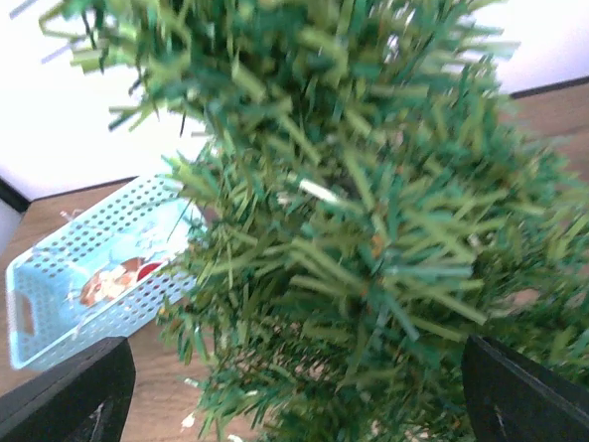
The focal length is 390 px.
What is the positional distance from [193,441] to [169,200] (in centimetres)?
37.4

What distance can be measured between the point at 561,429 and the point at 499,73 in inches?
26.66

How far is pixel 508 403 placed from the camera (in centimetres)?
7.6

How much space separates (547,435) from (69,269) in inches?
28.53

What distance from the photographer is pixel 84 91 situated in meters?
0.66

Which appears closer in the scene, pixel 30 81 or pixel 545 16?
pixel 545 16

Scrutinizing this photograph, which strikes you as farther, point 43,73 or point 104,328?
point 43,73

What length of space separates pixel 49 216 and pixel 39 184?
108 mm

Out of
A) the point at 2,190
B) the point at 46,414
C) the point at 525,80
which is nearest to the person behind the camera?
the point at 46,414

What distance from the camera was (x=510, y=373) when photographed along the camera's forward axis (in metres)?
0.07

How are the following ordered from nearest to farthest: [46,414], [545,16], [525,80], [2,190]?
[46,414] → [545,16] → [525,80] → [2,190]

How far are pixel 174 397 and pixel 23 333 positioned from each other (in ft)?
0.76

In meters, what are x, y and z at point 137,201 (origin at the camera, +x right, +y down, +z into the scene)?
(-0.266, -0.034, 0.652)

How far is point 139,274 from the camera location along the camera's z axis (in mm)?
585

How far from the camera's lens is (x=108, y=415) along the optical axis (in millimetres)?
84

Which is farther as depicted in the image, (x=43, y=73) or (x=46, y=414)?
(x=43, y=73)

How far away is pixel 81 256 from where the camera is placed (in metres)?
0.65

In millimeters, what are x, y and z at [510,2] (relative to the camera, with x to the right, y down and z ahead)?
(297, -301, 532)

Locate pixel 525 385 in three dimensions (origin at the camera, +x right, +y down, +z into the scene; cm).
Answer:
(4.2, 3.0, 7.0)

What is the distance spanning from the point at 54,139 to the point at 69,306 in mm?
344

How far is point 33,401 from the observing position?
0.204ft

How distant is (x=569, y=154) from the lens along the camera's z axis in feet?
1.69

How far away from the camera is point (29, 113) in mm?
699
